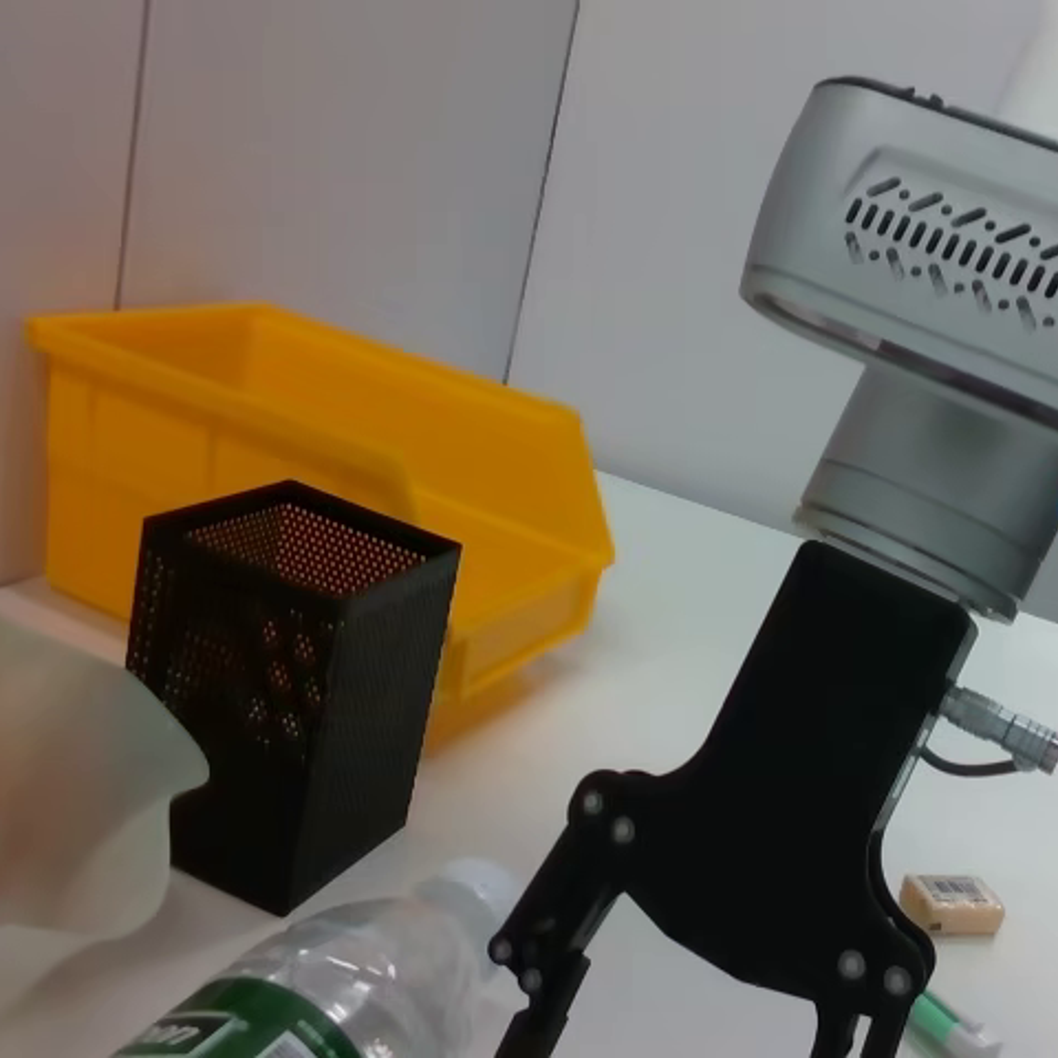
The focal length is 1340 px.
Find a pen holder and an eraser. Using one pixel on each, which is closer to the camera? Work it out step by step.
Pen holder: at (292, 607), depth ≈ 38.9 cm
Eraser: at (953, 904), depth ≈ 49.5 cm
Compare the depths: 38.9 < 49.5
Answer: pen holder
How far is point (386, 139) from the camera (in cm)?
74.7
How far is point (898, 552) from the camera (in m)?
0.244
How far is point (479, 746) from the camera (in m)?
0.550
